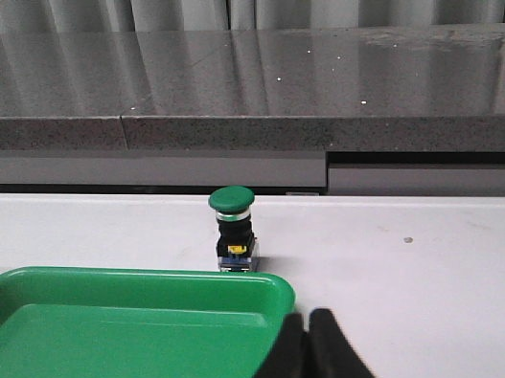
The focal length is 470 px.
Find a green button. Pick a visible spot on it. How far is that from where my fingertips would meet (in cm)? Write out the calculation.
Where the fingertips would meet: pixel (315, 347), depth: about 11.7 cm
Green button: pixel (228, 200), depth: about 38.7 cm
Forward = object depth - fingertip depth = 38.7 - 11.7 = 27.0 cm
Right of the fingertips: about -6.4 cm
Down from the fingertips: about -4.7 cm
Straight-line distance = sqrt(forward^2 + right^2 + down^2) = sqrt(27.0^2 + (-6.4)^2 + (-4.7)^2) = 28.1 cm
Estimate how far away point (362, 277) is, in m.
0.42
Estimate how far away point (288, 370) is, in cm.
8.5
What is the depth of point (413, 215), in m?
0.51
